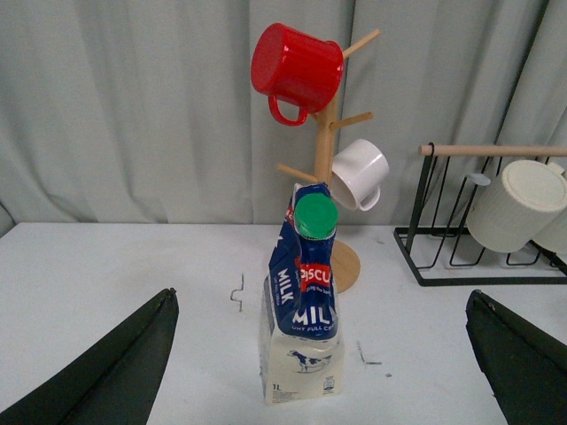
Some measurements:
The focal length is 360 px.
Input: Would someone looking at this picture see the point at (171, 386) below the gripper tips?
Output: yes
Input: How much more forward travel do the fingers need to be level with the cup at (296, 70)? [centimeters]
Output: 27 cm
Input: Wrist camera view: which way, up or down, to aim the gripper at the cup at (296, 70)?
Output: up
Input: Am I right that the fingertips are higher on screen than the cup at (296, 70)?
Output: no
